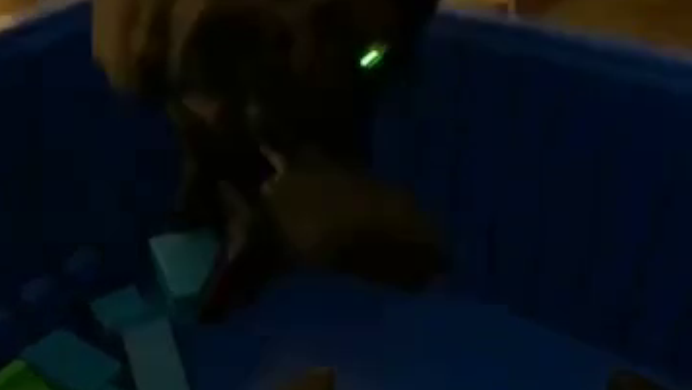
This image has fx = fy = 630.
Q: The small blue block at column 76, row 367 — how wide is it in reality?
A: 31mm.
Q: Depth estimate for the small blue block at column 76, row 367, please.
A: 372mm.
